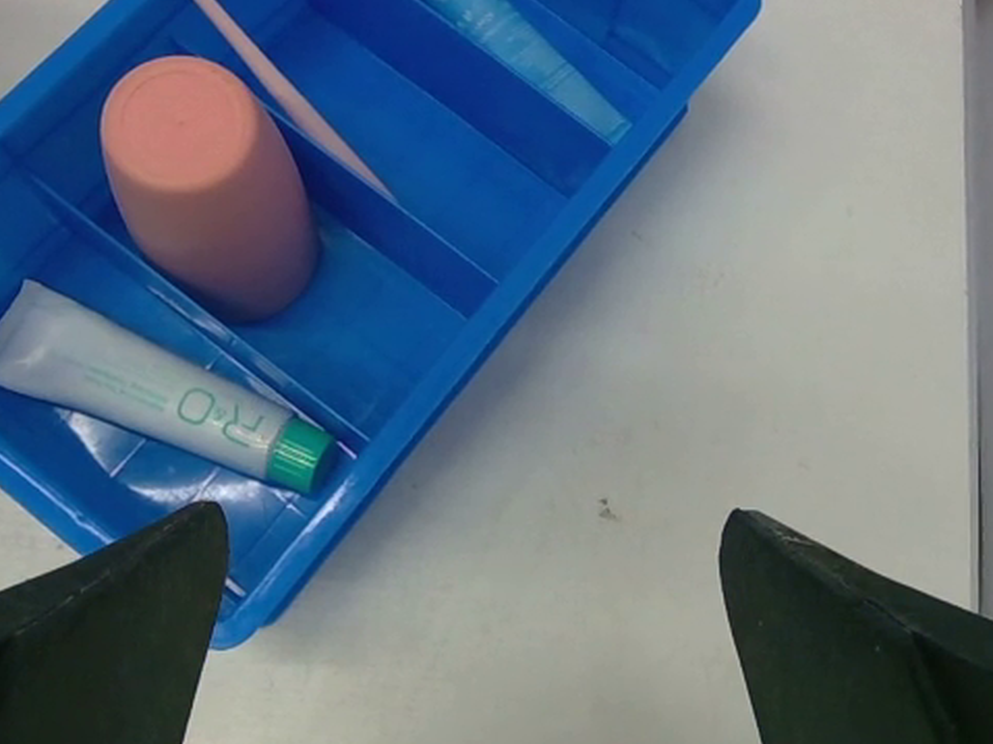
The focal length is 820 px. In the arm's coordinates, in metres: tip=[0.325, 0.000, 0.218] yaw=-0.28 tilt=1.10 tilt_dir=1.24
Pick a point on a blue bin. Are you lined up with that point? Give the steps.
Blue bin: pixel (498, 177)
Going straight down, the gripper lands at: (427, 579)
Offset right in the image ≈ 0.030 m
Offset up in the image ≈ 0.195 m
Image right, in the arm's axes = (cos(yaw), sin(yaw)) = (cos(-0.28), sin(-0.28)) = (0.961, -0.276)
Image up, in the arm's axes = (-sin(yaw), cos(yaw)) = (0.276, 0.961)
Move = offset right * image right + offset up * image up = 0.030 * (0.961, -0.276) + 0.195 * (0.276, 0.961) = (0.083, 0.179) m
New position = tip + move = (0.325, 0.000) + (0.083, 0.179) = (0.408, 0.179) m
Distance to move = sqrt(0.083^2 + 0.179^2) = 0.197 m
Lined up (within 0.02 m)? 0.197 >= 0.02, so no
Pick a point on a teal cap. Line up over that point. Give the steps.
Teal cap: pixel (299, 459)
Going straight down, the gripper lands at: (427, 579)
Offset right in the image ≈ -0.054 m
Offset up in the image ≈ 0.047 m
Image right, in the arm's axes = (cos(yaw), sin(yaw)) = (cos(-0.28), sin(-0.28)) = (0.961, -0.276)
Image up, in the arm's axes = (-sin(yaw), cos(yaw)) = (0.276, 0.961)
Move = offset right * image right + offset up * image up = -0.054 * (0.961, -0.276) + 0.047 * (0.276, 0.961) = (-0.039, 0.060) m
New position = tip + move = (0.325, 0.000) + (-0.039, 0.060) = (0.286, 0.060) m
Distance to move = sqrt((-0.039)^2 + 0.060^2) = 0.072 m
Lined up to begin with (within 0.02 m)? 0.072 >= 0.02, so no
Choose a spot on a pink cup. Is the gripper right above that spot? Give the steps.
Pink cup: pixel (197, 162)
Going straight down, the gripper lands at: (427, 579)
Offset right in the image ≈ -0.084 m
Offset up in the image ≈ 0.134 m
Image right, in the arm's axes = (cos(yaw), sin(yaw)) = (cos(-0.28), sin(-0.28)) = (0.961, -0.276)
Image up, in the arm's axes = (-sin(yaw), cos(yaw)) = (0.276, 0.961)
Move = offset right * image right + offset up * image up = -0.084 * (0.961, -0.276) + 0.134 * (0.276, 0.961) = (-0.044, 0.152) m
New position = tip + move = (0.325, 0.000) + (-0.044, 0.152) = (0.281, 0.152) m
Distance to move = sqrt((-0.044)^2 + 0.152^2) = 0.158 m
Lined up (within 0.02 m)? 0.158 >= 0.02, so no
